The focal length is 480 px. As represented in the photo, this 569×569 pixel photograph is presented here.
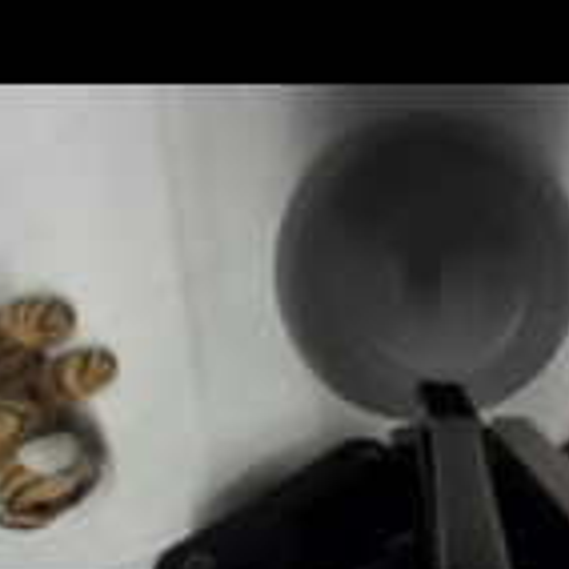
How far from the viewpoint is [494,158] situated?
220 millimetres

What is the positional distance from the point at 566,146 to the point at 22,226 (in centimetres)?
31.5

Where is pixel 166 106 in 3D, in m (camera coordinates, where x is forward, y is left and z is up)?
(0.290, 0.063, 0.096)

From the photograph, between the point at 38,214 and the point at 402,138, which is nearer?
the point at 402,138

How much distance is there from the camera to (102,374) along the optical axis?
1.008 ft

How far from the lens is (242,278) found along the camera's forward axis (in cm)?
29.8

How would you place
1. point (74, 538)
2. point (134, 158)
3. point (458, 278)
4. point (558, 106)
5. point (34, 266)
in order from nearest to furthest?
1. point (458, 278)
2. point (558, 106)
3. point (134, 158)
4. point (34, 266)
5. point (74, 538)

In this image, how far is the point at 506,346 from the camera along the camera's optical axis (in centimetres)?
22.2

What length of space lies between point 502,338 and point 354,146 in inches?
4.63

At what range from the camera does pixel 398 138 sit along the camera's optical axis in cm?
22.7

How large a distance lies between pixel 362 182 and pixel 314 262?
4.3 centimetres

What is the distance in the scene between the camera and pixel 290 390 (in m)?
0.306

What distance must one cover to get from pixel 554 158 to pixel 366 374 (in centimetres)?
15.8

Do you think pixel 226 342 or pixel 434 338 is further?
pixel 226 342

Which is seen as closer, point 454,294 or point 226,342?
point 454,294

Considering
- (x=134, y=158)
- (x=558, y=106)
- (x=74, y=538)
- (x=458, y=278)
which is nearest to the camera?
(x=458, y=278)

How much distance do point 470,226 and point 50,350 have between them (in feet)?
0.870

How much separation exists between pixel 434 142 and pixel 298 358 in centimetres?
14.9

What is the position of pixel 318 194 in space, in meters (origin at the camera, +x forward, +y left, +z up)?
(0.236, -0.017, 0.042)

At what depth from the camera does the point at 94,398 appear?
1.075 feet

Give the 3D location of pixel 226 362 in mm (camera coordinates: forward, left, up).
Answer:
(309, 36, -50)

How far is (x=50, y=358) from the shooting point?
12.77 inches

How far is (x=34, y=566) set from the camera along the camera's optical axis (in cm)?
36.0
